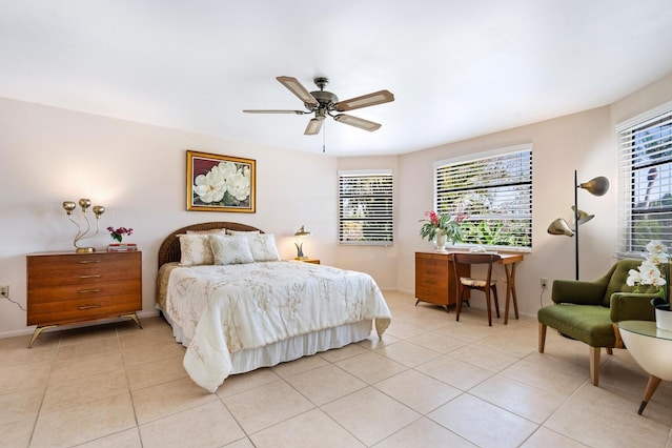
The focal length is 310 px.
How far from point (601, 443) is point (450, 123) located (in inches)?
131

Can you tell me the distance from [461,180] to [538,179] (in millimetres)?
1071

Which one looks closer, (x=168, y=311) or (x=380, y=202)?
(x=168, y=311)

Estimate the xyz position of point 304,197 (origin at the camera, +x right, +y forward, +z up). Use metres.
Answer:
(-0.54, 5.32, 0.46)

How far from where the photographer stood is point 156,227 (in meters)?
3.97

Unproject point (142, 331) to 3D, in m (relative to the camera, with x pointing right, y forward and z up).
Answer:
(-2.12, 3.39, -1.18)

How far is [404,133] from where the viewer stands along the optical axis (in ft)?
14.0

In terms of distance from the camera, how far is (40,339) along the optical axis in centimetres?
315

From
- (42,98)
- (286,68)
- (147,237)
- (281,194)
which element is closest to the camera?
(286,68)

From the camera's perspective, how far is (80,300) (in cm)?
310

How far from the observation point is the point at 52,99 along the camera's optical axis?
10.5ft

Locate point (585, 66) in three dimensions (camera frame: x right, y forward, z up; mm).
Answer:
(2042, 2528, 1288)

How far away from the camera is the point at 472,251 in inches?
165

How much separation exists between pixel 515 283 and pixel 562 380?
1.92m

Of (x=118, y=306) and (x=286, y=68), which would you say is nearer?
(x=286, y=68)

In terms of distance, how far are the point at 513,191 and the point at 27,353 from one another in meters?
5.54

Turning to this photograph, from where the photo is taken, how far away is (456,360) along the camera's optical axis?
2.65 meters

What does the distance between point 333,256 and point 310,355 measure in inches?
117

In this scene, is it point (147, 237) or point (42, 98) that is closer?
point (42, 98)

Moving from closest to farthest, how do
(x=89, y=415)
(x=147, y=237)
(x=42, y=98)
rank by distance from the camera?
1. (x=89, y=415)
2. (x=42, y=98)
3. (x=147, y=237)

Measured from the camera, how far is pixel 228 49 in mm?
2293

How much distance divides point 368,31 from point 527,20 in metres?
1.00

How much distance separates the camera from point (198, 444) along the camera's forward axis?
5.28ft
